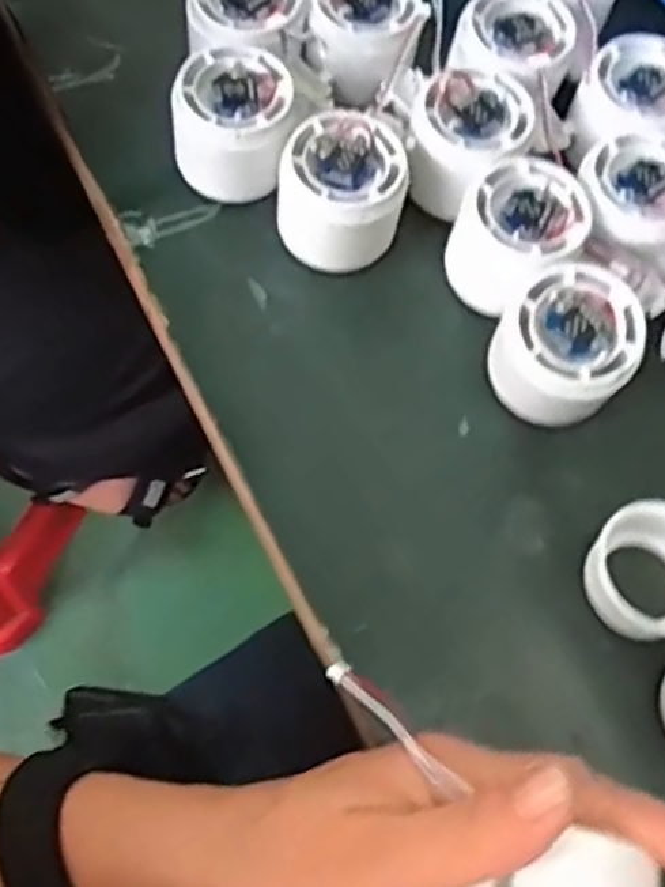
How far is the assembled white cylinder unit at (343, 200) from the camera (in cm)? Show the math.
Edge pixels: (342, 108), (342, 274)
Physical span ≈ 7.9 cm
Span in pixels = 274 − 108 = 166 px
Focal length ≈ 920 px
Depth = focal length × physical span ÷ span in pixels = 920 × 7.9 ÷ 166 = 43.8 cm
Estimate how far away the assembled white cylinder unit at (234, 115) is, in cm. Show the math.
Edge pixels: (234, 45), (234, 204)
Physical span ≈ 7.8 cm
Span in pixels = 204 − 45 = 159 px
Depth = focal length × physical span ÷ span in pixels = 920 × 7.8 ÷ 159 = 45.1 cm
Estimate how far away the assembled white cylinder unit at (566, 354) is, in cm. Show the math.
Edge pixels: (565, 261), (564, 427)
Physical span ≈ 7.3 cm
Span in pixels = √((565 − 564)² + (427 − 261)²) = 166 px
Depth = focal length × physical span ÷ span in pixels = 920 × 7.3 ÷ 166 = 40.5 cm
